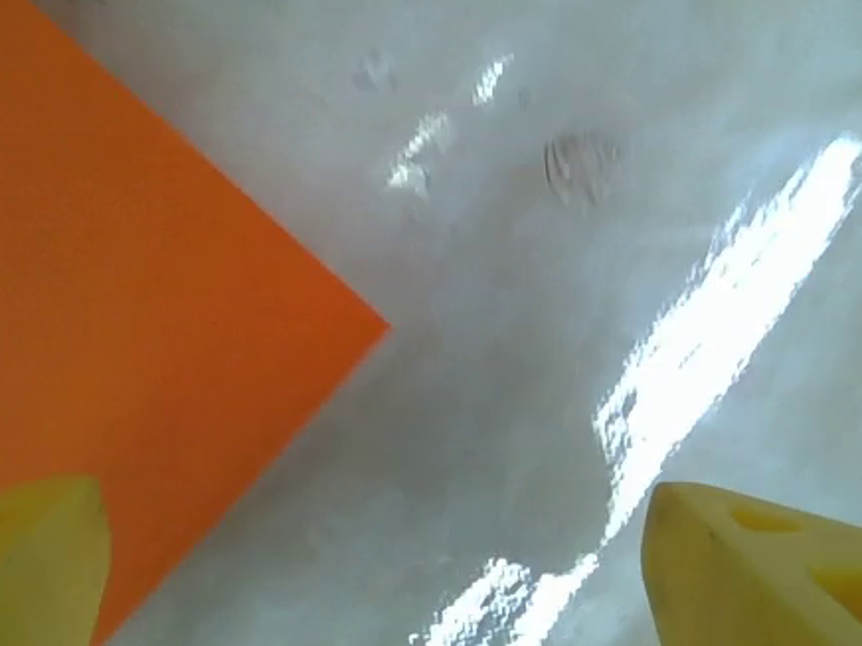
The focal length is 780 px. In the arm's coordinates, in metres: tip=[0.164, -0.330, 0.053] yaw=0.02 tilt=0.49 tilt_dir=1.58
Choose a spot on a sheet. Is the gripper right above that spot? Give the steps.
Sheet: at (8, 267)
Where the gripper would land: (375, 434)
Error right in the picture ~ -0.059 m
Error up in the picture ~ 0.029 m
Picture right, in the arm's axes = (cos(yaw), sin(yaw)) = (cos(0.02), sin(0.02)) = (1.000, 0.020)
Picture up, in the arm's axes = (-sin(yaw), cos(yaw)) = (-0.020, 1.000)
Move = error right * picture right + error up * picture up = -0.059 * (1.000, 0.020) + 0.029 * (-0.020, 1.000) = (-0.060, 0.028) m
New position = tip + move = (0.164, -0.330) + (-0.060, 0.028) = (0.104, -0.302) m
Distance to move = sqrt((-0.060)**2 + 0.028**2) = 0.066 m
Lined up (within 0.02 m)? 0.066 >= 0.02, so no
